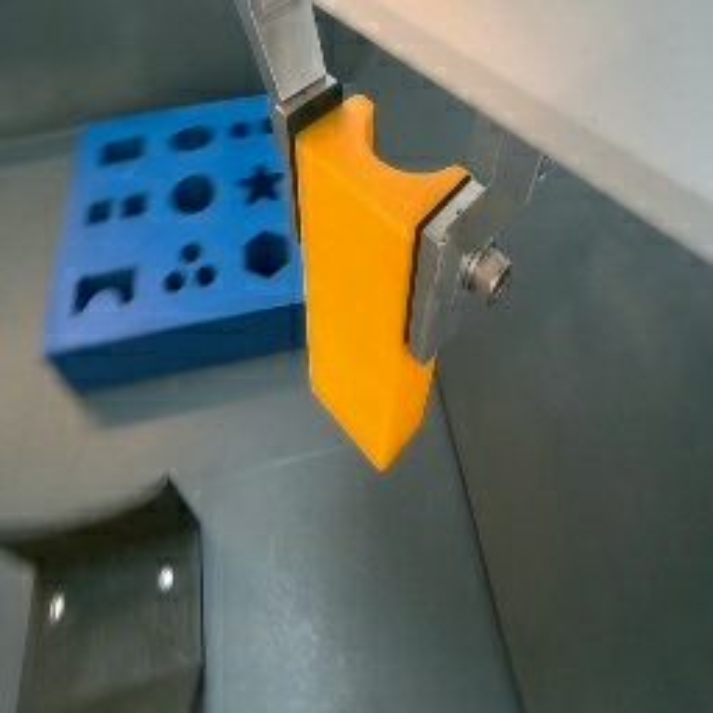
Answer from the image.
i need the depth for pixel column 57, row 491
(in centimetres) 34.8 centimetres
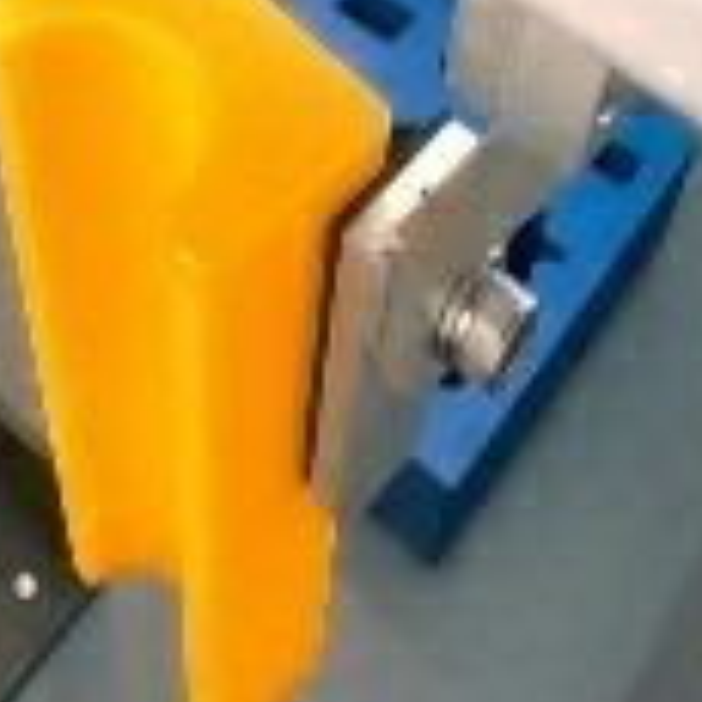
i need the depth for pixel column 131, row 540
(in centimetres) 17.3 centimetres
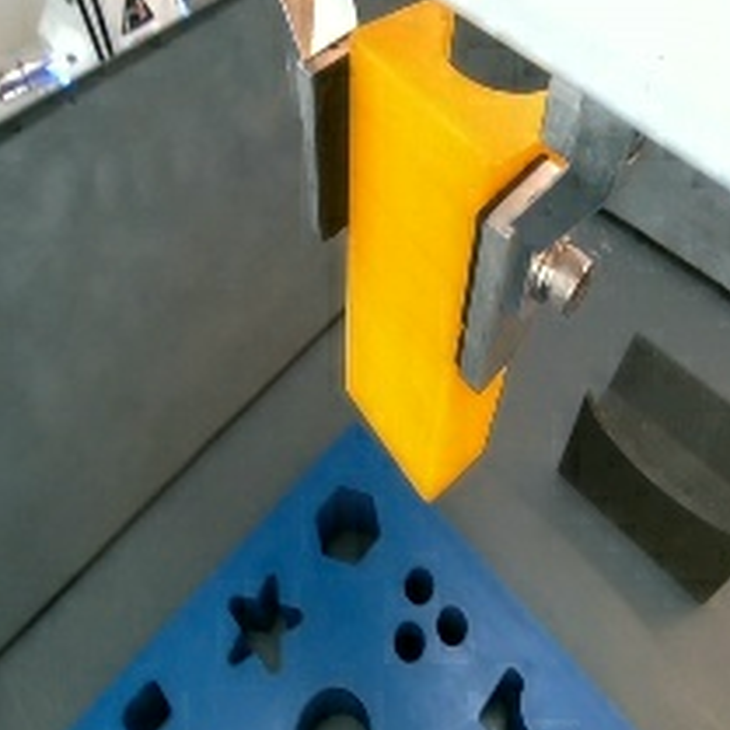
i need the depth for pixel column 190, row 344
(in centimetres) 42.7 centimetres
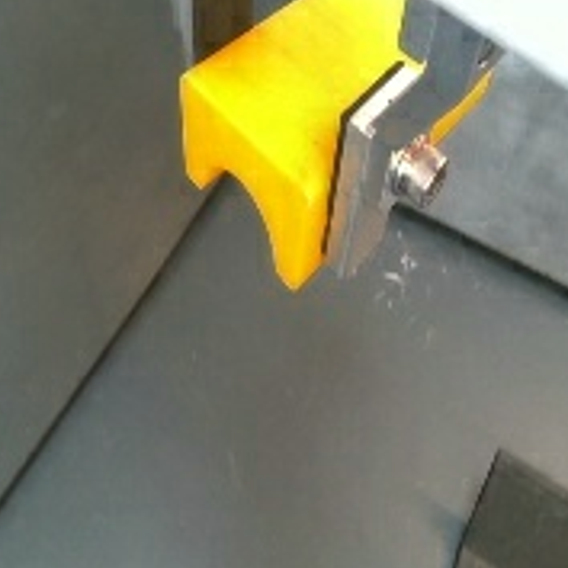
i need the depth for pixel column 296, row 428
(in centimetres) 28.1 centimetres
